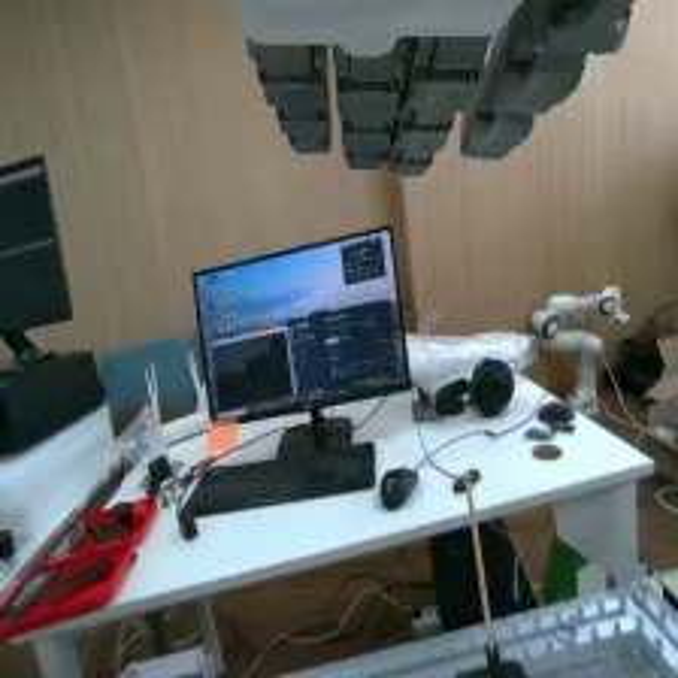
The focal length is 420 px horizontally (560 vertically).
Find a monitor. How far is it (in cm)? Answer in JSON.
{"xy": [313, 328], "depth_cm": 106.7}
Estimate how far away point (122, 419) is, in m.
2.431
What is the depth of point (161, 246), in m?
2.581
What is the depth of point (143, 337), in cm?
263.4
